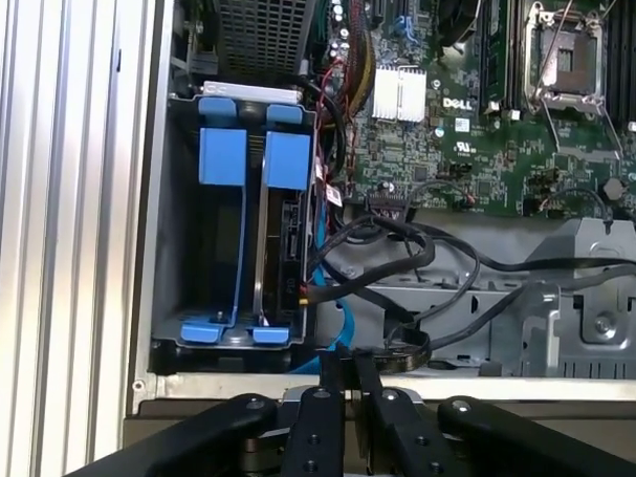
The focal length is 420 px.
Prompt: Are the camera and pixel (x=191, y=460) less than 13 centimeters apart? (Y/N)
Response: Y

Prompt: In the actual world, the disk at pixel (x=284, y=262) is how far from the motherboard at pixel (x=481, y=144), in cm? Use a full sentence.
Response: The estimated distance from the motherboard at pixel (x=481, y=144) to the disk at pixel (x=284, y=262) is 24.4 centimeters.

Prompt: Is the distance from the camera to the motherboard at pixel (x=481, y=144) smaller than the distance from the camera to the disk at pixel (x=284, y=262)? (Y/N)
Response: N

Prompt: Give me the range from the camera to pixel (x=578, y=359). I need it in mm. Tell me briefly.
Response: Measured from the camera, pixel (x=578, y=359) is 276 millimeters away.

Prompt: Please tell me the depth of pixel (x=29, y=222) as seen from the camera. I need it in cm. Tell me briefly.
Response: Pixel (x=29, y=222) is at a depth of 31.6 centimeters.

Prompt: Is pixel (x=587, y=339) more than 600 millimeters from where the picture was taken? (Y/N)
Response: N

